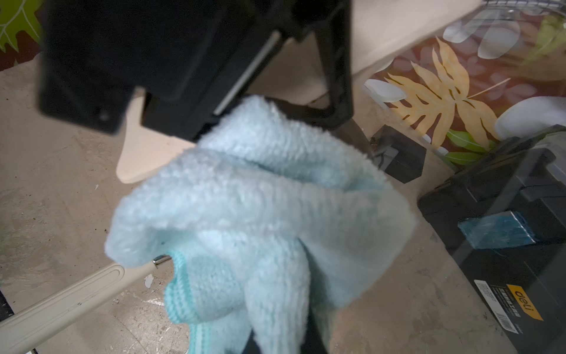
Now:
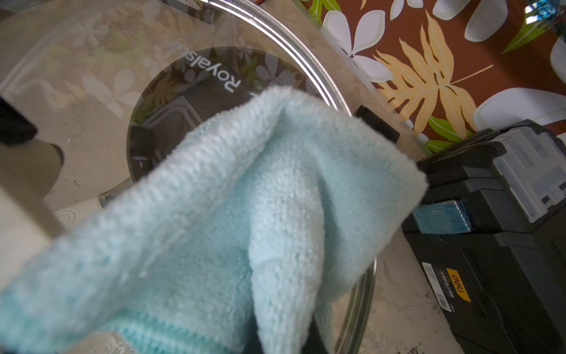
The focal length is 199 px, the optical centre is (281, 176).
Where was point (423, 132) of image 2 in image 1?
[442, 145]
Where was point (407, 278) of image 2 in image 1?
[461, 299]
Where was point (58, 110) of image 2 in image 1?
[85, 156]
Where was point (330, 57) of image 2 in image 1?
hidden
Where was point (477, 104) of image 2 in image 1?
[497, 115]
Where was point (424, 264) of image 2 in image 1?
[476, 282]
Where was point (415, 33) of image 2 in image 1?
[426, 56]
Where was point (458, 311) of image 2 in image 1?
[526, 332]
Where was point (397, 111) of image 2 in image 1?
[413, 128]
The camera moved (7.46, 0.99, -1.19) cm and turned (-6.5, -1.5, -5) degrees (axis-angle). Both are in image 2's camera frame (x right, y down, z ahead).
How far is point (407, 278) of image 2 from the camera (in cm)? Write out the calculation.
In image 1: (461, 299)
Lens distortion: small, but non-square pixels can throw off triangulation
Depth by eye ≈ 39.0 cm
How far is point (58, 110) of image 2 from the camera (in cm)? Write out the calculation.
In image 1: (85, 156)
Lens distortion: small
Without the rotation = (85, 156) rotated by (6.5, 1.5, 5) degrees = (94, 117)
Shift in x = 94 − 58 = 36 px
Pixels from centre = 94 − 281 = -187 px
Depth = (focal length × move right − pixels from centre × move ahead) ÷ shift = (199 × 7.46 − (-187) × (-1.19)) ÷ 36 = (1484.54 − 222.53) ÷ 36 = 1262.01 ÷ 36 = 35.1 cm
